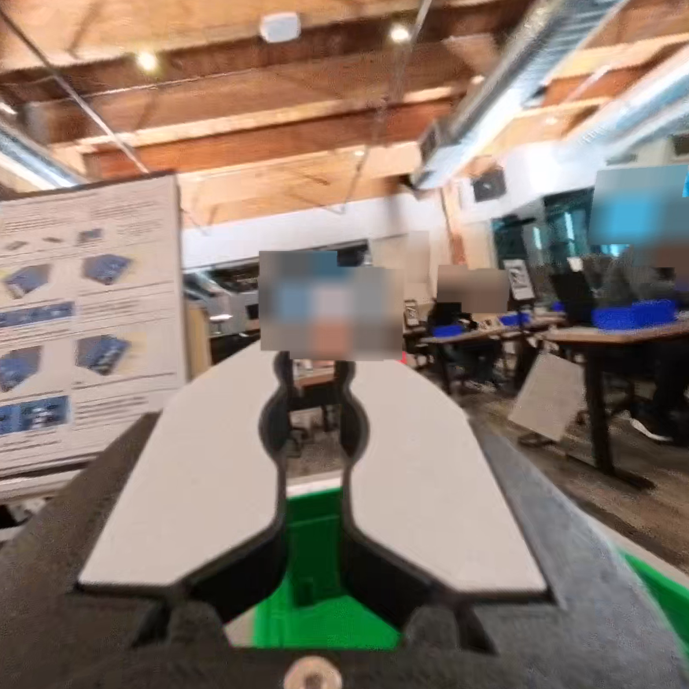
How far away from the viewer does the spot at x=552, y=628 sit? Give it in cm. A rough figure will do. 6 cm
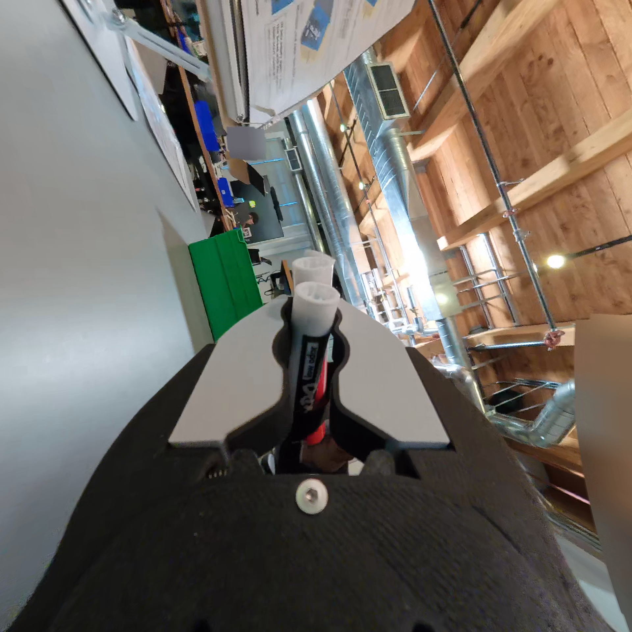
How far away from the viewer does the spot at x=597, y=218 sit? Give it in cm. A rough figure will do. 207 cm
